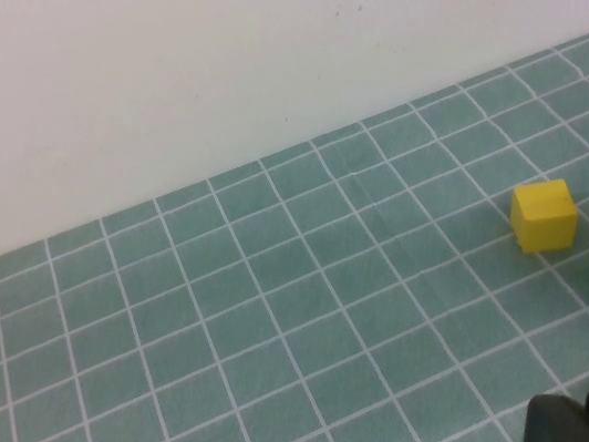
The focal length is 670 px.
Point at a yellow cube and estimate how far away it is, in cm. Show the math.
Location: (543, 216)
Edges: (539, 183), (548, 249)
Apparent span = √((548 − 539)² + (249 − 183)²) = 67 px
True span ≈ 4.8 cm
Depth = focal length × true span / apparent span = 670 × 4.8 / 67 = 48.0 cm
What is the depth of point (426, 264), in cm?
50.6
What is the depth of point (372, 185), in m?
0.570
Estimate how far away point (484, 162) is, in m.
0.567
